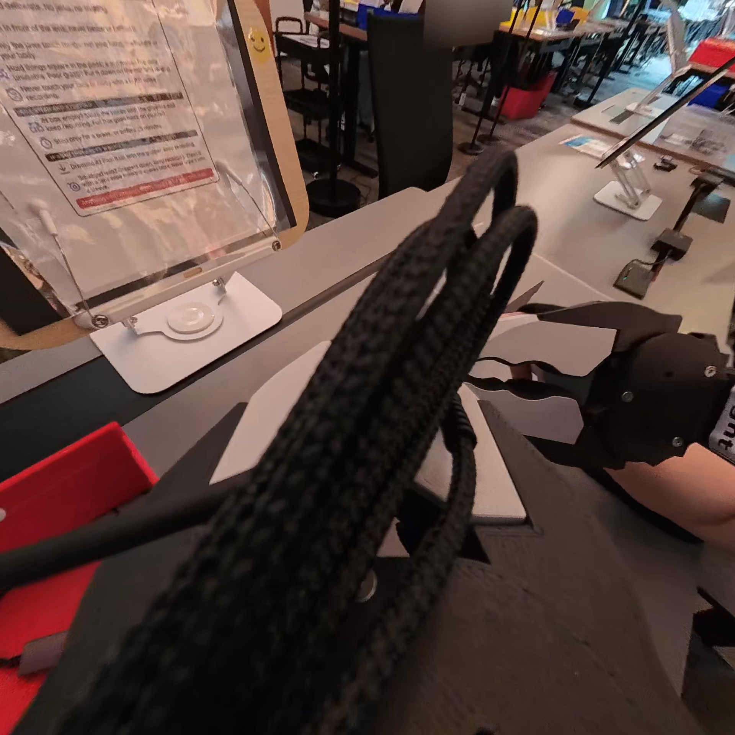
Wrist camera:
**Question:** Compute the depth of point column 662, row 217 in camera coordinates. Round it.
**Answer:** Approximately 95 centimetres.

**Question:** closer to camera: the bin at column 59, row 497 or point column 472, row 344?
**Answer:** Point column 472, row 344.

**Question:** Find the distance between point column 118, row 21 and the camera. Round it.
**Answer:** Approximately 23 centimetres.

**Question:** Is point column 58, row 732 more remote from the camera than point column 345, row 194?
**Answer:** No.

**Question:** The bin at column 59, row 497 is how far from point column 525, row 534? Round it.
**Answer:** Approximately 36 centimetres.

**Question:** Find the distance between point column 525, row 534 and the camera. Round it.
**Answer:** Approximately 6 centimetres.

